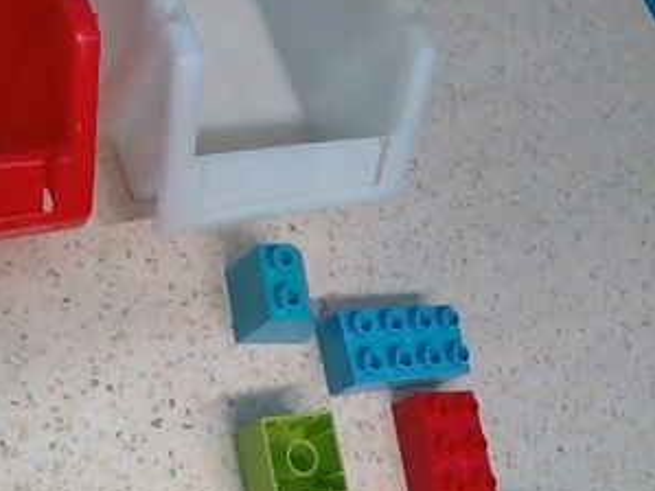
The move from the lime green square brick located at column 299, row 459 to the red brick located at column 452, row 470 in camera left/right, up/down and forward/back is 6.2 centimeters to the right, 1.0 centimeters down and 3.0 centimeters forward.
In camera directions, the small blue brick located at column 270, row 292 must be moved to the red brick located at column 452, row 470 by 7.3 centimeters to the right, 7.2 centimeters down and 2.6 centimeters forward.
In the image, the small blue brick located at column 270, row 292 is, relative to the longer blue brick located at column 395, row 347, on the left.
Considering only the image's vertical axis, the way the lime green square brick located at column 299, row 459 lies from the longer blue brick located at column 395, row 347 is down.
